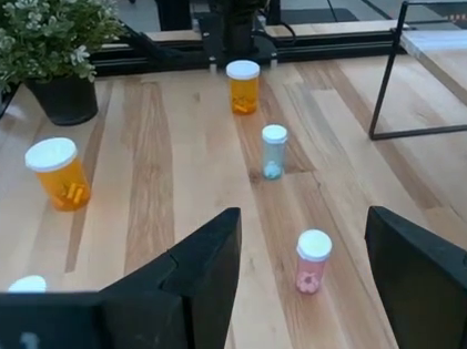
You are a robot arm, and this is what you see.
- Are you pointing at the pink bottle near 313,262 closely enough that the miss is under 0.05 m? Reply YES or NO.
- NO
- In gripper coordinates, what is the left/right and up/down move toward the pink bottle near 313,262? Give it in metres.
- Shift 0.02 m to the right and 0.11 m down.
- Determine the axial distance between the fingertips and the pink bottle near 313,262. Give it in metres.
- It's 0.14 m.
